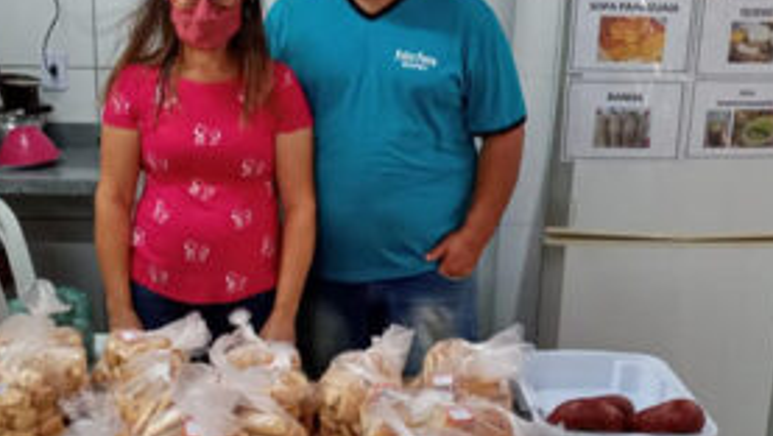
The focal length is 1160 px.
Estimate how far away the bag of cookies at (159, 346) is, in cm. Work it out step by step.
Endpoints: (94, 367), (207, 327)
Physical span ≈ 16.5 cm
Apparent span = √((207 - 94)² + (367 - 327)²) = 120 px
Depth = focal length · physical span / apparent span = 1160 · 16.5 / 120 = 159.5 cm
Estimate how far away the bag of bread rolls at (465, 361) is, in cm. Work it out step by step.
Endpoints: (421, 363), (523, 363)
Physical span ≈ 13.9 cm
Apparent span = 523 - 421 = 102 px
Depth = focal length · physical span / apparent span = 1160 · 13.9 / 102 = 158.1 cm
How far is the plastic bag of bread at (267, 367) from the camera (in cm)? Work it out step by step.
Endpoints: (211, 345), (313, 411)
Physical span ≈ 16.2 cm
Apparent span = √((313 - 211)² + (411 - 345)²) = 121 px
Depth = focal length · physical span / apparent span = 1160 · 16.2 / 121 = 155.3 cm
